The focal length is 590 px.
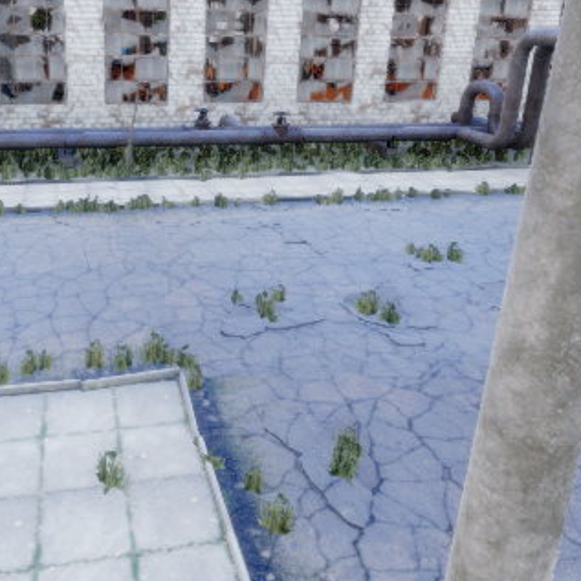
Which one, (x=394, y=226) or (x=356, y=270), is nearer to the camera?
(x=356, y=270)

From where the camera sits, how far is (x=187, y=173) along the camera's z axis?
67.2 ft

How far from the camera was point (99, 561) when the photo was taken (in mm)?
6357

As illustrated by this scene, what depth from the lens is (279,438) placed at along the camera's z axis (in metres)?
8.38

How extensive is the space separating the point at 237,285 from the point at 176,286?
1302 mm

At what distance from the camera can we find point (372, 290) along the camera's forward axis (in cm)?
1275

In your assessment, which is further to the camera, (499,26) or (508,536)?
(499,26)

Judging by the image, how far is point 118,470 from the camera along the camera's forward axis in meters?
7.12

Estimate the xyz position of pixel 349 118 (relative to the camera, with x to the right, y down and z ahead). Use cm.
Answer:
(279, -845, 2863)

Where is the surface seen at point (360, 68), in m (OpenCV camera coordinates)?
(3.28, -10.61, 27.73)

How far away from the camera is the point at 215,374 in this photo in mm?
9626

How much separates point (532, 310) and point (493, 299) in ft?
36.1

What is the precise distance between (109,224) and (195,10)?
13394 millimetres

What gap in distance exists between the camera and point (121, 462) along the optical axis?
763 cm

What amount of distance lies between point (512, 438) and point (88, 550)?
5124 millimetres

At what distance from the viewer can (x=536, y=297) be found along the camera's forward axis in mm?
2686

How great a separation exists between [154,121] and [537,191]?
81.5 ft

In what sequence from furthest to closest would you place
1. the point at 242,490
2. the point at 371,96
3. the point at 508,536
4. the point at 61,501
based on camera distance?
the point at 371,96
the point at 242,490
the point at 61,501
the point at 508,536

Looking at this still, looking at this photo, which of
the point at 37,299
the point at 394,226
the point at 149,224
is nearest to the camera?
the point at 37,299

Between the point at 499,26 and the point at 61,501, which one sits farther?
the point at 499,26

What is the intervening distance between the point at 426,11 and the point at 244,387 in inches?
1759

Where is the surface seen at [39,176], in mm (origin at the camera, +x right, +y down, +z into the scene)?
(-8789, -3929, 19103)

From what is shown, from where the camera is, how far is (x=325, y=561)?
6.85 metres
